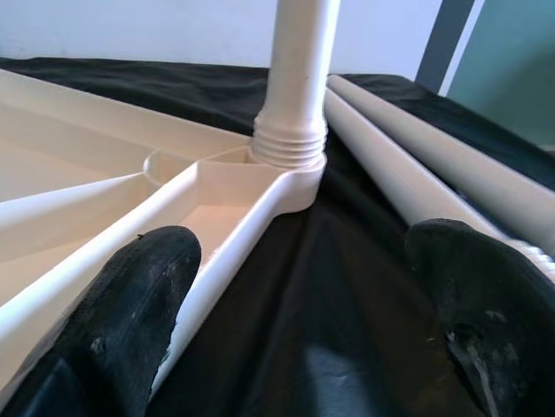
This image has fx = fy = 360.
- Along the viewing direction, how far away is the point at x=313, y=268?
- Around 0.20 metres
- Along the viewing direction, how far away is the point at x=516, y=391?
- Around 0.06 metres
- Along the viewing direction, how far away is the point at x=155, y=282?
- Around 0.07 metres
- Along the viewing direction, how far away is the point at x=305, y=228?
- Around 0.23 metres
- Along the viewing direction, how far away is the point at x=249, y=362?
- Around 0.14 metres
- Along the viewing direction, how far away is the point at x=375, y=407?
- Around 0.13 metres
